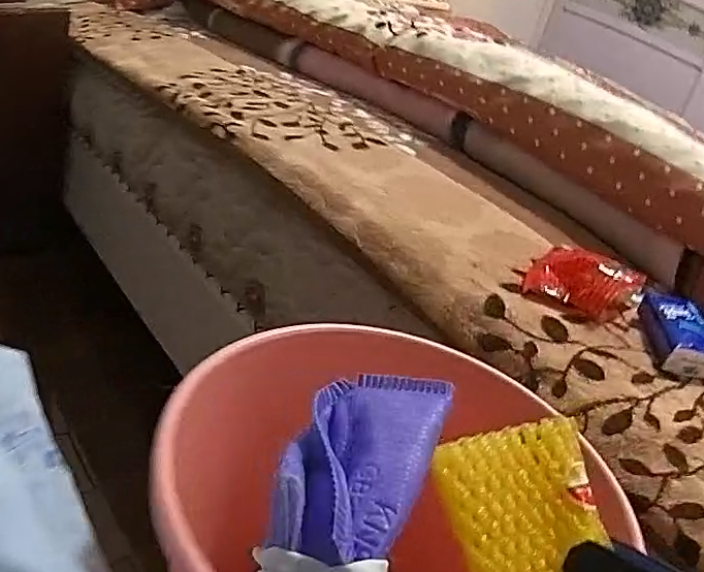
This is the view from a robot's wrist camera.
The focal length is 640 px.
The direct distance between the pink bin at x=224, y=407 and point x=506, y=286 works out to 292 millimetres.
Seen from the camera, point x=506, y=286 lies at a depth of 510 millimetres.
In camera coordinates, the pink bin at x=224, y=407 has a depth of 292 millimetres.
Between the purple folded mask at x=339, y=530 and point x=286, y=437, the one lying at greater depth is point x=286, y=437.
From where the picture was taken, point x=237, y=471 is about 314 millimetres away.
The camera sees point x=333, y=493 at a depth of 122 millimetres.
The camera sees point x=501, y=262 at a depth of 541 millimetres.
